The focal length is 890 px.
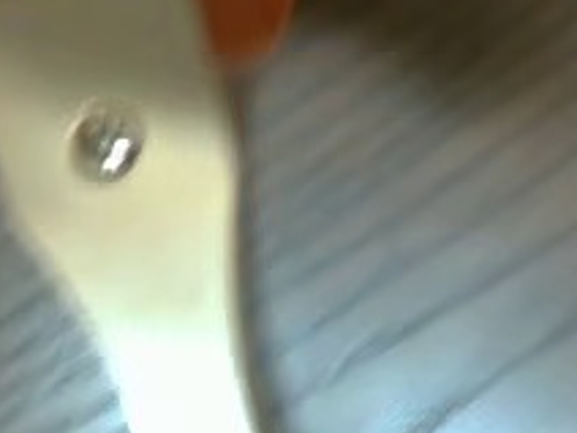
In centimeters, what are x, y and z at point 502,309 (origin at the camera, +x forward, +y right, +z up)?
(14.7, 3.4, -1.5)

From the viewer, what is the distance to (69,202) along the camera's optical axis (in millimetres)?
124

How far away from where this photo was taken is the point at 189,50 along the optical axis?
0.119m

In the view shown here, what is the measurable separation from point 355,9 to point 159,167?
0.125ft

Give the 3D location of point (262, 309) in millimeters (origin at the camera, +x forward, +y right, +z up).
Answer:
(147, -5, -15)

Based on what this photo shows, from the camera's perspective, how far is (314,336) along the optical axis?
0.148m

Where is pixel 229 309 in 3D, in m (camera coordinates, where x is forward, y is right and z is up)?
(0.136, -0.009, -0.014)

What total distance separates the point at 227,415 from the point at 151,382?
0.014 metres

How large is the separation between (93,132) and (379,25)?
46 mm

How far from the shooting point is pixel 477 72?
0.444 ft

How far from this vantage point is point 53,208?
12.4 centimetres

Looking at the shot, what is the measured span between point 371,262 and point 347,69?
31mm

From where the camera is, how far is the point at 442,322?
0.147 metres

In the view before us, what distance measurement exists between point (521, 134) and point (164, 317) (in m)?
0.061

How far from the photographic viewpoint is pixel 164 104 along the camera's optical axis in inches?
4.74

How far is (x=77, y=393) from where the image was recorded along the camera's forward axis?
0.152 meters

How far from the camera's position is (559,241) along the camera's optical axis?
143mm

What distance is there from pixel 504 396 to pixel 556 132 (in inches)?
1.78
